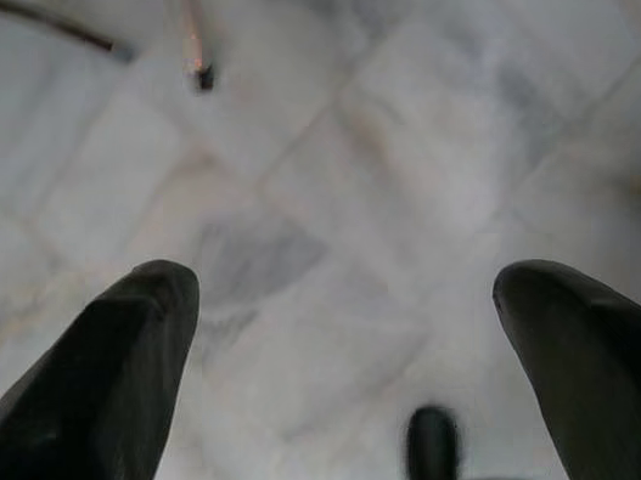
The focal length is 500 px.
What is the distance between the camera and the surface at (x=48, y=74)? approximately 82.4 cm
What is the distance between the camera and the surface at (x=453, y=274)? approximately 65.1 cm
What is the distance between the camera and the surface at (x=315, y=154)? approximately 68.9 cm
